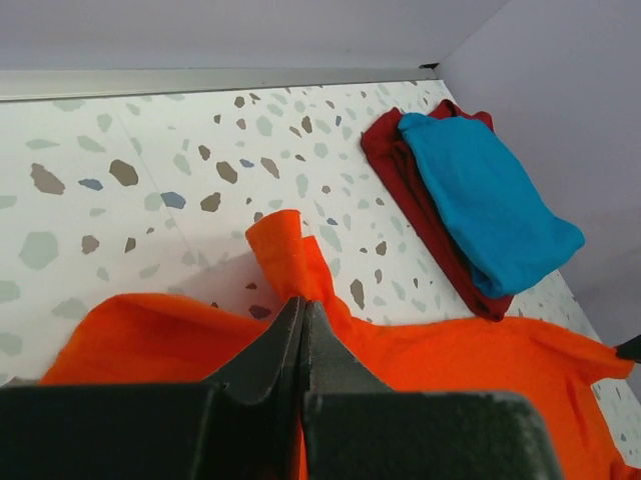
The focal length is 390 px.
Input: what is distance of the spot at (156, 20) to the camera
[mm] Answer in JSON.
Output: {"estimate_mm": 262}
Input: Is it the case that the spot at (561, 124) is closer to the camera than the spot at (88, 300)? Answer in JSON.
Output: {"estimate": false}
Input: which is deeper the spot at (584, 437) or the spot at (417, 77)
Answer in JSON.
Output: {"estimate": "spot at (417, 77)"}
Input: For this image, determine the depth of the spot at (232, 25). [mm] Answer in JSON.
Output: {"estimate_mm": 307}
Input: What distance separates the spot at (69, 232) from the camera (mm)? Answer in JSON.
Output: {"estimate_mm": 208}
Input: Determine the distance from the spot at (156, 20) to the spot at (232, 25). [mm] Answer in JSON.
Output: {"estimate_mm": 64}
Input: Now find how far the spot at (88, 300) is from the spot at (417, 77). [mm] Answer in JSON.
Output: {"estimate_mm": 544}
